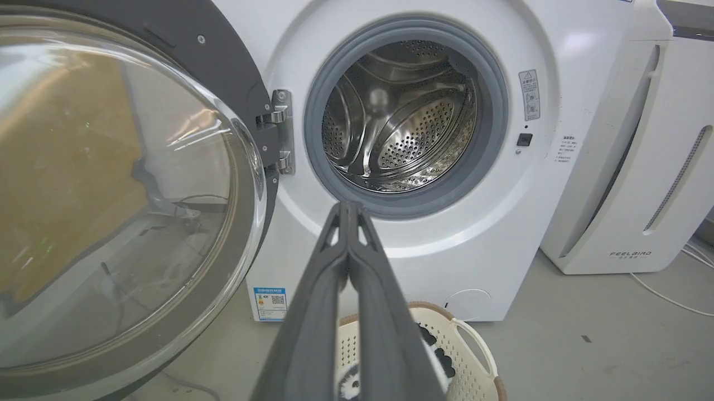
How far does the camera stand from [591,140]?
728 mm

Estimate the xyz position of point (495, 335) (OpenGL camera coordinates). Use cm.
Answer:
(35.0, -35.1, -66.4)

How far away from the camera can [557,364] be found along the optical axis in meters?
0.598

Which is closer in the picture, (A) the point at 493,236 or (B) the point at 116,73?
(B) the point at 116,73

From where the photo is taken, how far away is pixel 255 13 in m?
0.359

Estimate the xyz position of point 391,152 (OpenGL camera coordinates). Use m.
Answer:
(0.115, 0.130, -0.852)

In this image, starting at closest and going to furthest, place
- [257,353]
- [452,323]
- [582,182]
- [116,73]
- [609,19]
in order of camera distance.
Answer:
1. [116,73]
2. [609,19]
3. [452,323]
4. [257,353]
5. [582,182]

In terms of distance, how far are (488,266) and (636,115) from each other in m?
0.522

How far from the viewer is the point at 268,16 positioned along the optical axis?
36.2cm

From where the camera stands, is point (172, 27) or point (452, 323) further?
point (452, 323)

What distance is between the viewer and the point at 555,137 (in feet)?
1.440

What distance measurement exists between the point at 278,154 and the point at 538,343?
0.745 metres

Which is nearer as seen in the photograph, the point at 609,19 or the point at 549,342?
the point at 609,19

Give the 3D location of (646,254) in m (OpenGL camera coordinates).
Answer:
(0.908, -0.185, -0.791)

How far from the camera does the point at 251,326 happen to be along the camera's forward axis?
666 millimetres

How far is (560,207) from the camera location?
84.8 cm

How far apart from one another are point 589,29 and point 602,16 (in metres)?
0.023

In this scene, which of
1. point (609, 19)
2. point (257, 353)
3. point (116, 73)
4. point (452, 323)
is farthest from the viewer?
point (257, 353)

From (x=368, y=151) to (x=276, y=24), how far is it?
1.728 ft

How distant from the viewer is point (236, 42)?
0.307 metres

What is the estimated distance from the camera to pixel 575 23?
0.361 meters

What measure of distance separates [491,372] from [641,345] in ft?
1.792

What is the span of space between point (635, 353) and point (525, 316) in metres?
0.256
